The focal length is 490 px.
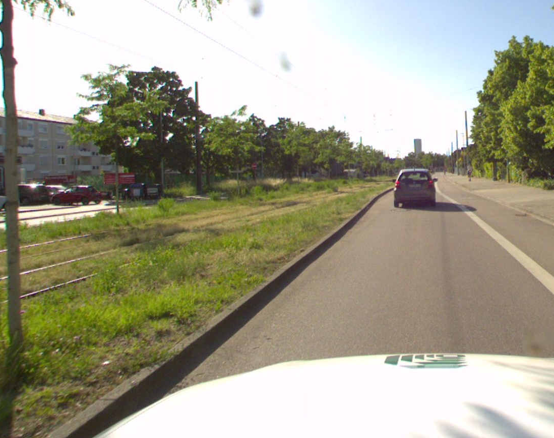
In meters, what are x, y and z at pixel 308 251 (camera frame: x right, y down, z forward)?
(0.60, 0.55, 8.72)

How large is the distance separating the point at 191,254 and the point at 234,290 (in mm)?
2414

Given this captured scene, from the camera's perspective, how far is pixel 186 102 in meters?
51.6

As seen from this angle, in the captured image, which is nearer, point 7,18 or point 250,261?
point 7,18

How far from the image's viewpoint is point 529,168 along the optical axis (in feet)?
110

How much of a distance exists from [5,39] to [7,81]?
0.99 feet

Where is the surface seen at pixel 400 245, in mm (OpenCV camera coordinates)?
(2418, 541, 9438)

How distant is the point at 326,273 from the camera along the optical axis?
734 cm

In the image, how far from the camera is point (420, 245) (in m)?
9.24

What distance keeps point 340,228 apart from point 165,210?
12513 millimetres

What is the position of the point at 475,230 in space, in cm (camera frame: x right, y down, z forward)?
(472, 33, 1115)

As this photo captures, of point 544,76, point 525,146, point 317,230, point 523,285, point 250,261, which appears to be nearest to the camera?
point 523,285

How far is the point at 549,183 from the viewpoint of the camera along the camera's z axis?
25766mm

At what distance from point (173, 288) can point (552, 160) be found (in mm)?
25420

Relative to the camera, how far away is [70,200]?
45.5m

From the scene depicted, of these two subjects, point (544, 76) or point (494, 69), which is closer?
point (544, 76)

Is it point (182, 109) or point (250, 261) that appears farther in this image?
point (182, 109)

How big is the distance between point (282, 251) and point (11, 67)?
194 inches

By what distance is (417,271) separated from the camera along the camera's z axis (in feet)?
22.9

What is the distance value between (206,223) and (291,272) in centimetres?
960

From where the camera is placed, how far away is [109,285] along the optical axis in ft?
24.9

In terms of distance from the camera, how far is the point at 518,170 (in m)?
33.7

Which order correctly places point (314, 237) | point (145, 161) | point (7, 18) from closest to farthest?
point (7, 18)
point (314, 237)
point (145, 161)
